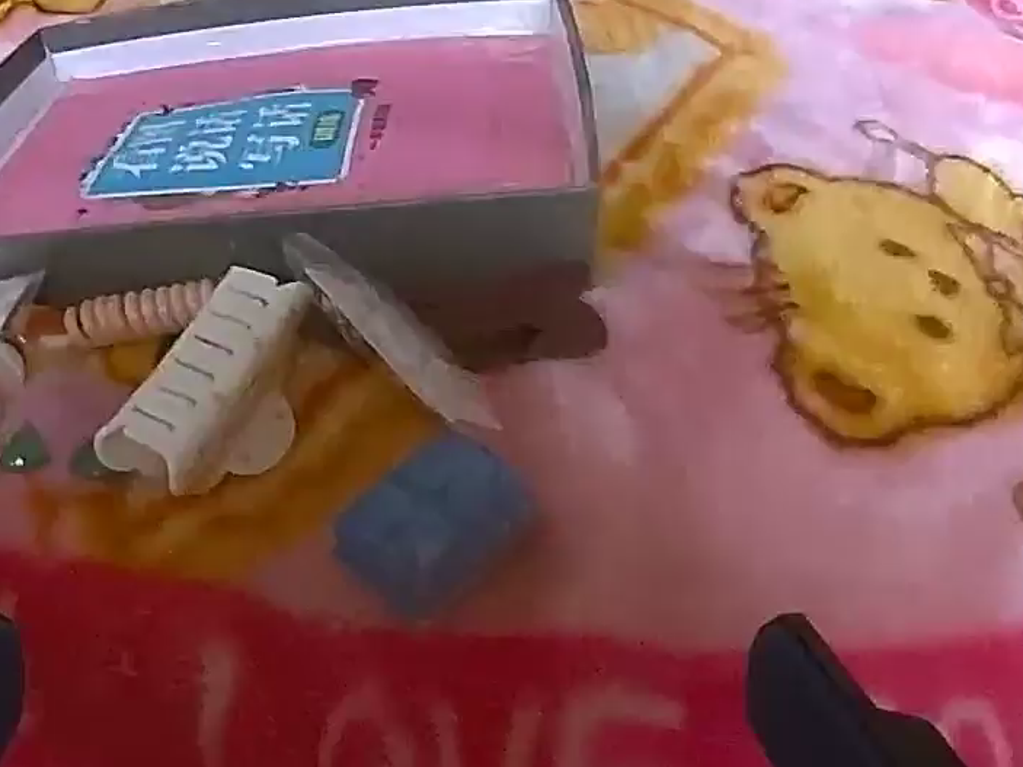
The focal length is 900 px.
- Would the small blue box at x=430, y=531 go between two walls 6 cm apart? Reply YES or NO.
- YES
- How much distance separates the camera from the blue card? Reply in plain English.
- The camera is 40 cm from the blue card.
- depth from camera for the small blue box at x=430, y=531
Reply in plain English.
- I'd estimate 21 cm.
